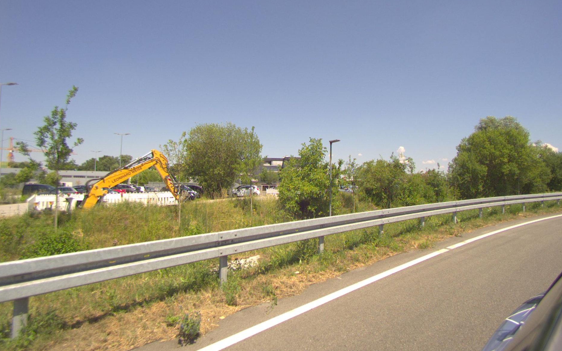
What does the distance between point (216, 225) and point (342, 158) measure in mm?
7868

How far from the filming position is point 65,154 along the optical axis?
9.74 m

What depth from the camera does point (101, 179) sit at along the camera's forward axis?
1531 centimetres

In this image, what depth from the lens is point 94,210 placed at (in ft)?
37.8

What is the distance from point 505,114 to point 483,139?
7.53 meters

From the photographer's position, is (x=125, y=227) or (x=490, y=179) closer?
(x=125, y=227)

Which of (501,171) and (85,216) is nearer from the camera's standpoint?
(85,216)

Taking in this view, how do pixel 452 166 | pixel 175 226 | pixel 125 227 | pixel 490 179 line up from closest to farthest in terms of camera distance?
pixel 125 227
pixel 175 226
pixel 490 179
pixel 452 166

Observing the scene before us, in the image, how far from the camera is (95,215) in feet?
36.4

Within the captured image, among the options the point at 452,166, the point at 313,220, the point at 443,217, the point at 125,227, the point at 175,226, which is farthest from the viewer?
the point at 452,166

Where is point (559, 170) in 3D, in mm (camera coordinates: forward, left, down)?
(49972, -46182, -812)

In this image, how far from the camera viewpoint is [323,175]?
53.2 ft

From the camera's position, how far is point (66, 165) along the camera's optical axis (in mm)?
10103

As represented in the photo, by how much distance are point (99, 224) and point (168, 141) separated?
4184mm

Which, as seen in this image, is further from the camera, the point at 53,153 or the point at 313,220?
the point at 313,220

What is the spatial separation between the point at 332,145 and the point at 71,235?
12623 mm

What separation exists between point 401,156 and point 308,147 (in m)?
10.3

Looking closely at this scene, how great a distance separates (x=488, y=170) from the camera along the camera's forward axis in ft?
109

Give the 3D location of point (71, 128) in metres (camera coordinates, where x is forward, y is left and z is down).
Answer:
(10.42, 7.43, -1.59)

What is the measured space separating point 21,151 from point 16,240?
2.59 m

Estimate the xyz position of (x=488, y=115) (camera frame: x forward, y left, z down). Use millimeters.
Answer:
(40215, -27788, -7736)

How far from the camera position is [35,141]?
31.4 feet

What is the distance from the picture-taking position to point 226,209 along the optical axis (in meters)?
14.5
